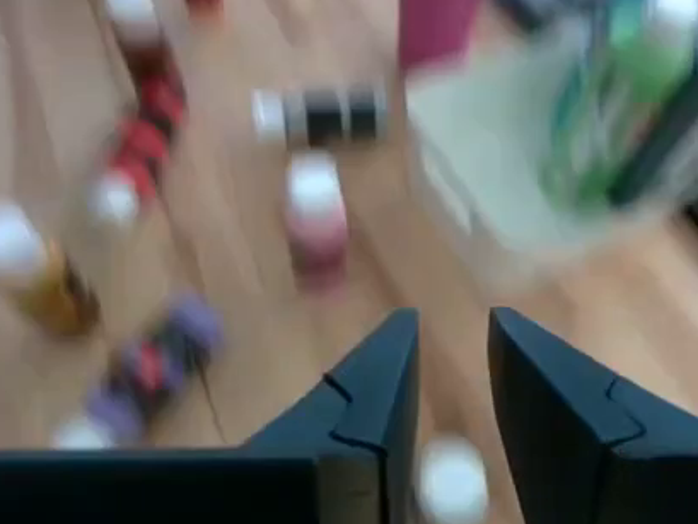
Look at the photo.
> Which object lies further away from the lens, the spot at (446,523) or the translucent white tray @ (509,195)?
the translucent white tray @ (509,195)
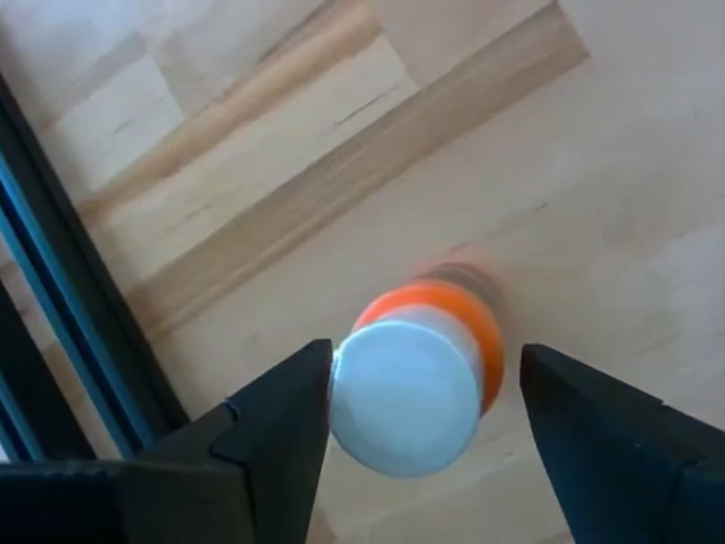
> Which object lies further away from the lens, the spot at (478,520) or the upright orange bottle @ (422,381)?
the spot at (478,520)
